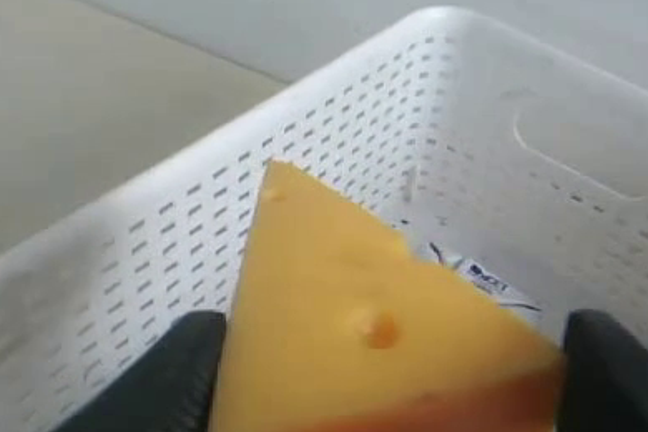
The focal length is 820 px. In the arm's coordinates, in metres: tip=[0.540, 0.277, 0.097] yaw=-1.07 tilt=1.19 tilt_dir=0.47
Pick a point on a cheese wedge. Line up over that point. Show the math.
Cheese wedge: pixel (384, 401)
Going straight down, the gripper lands at: (401, 372)
Error right in the image ≈ -0.003 m
Error up in the image ≈ -0.014 m
Image right, in the arm's axes = (cos(yaw), sin(yaw)) = (cos(-1.07), sin(-1.07)) = (0.480, -0.877)
Image up, in the arm's axes = (-sin(yaw), cos(yaw)) = (0.877, 0.480)
Move = error right × image right + error up × image up = -0.003 × (0.480, -0.877) + (-0.014) × (0.877, 0.480) = (-0.014, -0.004) m
New position = tip + move = (0.540, 0.277) + (-0.014, -0.004) = (0.526, 0.273) m
Distance to move = √((-0.014)² + (-0.004)²) = 0.015 m
Lined up before the move (within 0.02 m)? 0.015 < 0.02, so yes
